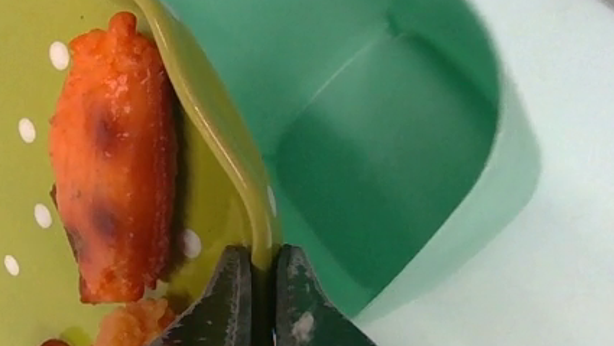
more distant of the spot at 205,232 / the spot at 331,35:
The spot at 331,35
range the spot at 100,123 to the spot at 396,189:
362 mm
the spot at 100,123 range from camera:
133 mm
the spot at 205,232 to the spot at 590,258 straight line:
350 mm
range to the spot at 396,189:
477 mm
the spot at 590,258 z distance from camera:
424 mm
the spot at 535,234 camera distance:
439 mm
